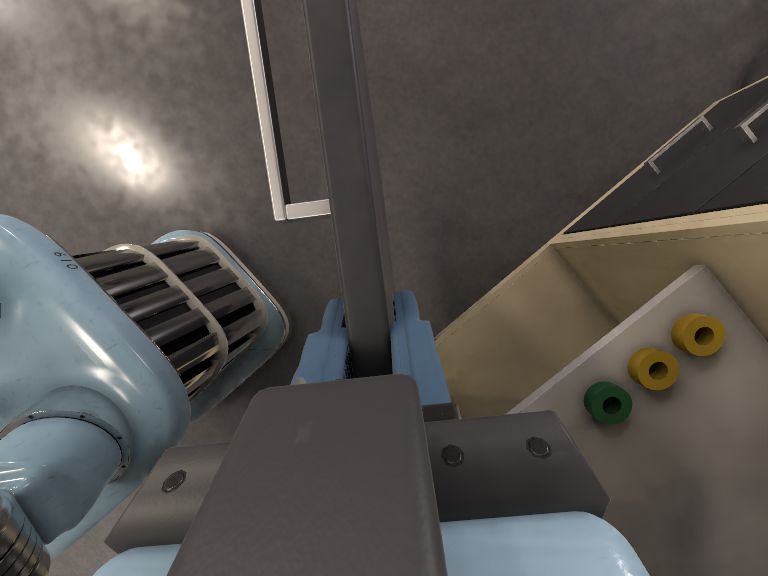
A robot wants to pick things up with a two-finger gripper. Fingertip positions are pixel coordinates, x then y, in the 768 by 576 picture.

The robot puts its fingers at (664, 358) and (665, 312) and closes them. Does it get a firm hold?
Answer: No

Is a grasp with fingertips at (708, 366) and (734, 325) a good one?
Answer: No

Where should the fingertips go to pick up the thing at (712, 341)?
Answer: [[684, 359], [702, 307]]

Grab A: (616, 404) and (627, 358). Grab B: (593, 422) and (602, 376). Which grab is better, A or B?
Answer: B

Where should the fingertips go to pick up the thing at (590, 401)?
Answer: [[588, 421], [621, 379]]

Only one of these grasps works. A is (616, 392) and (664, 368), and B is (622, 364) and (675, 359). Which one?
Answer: B

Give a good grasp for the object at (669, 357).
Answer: [[636, 390], [661, 343]]

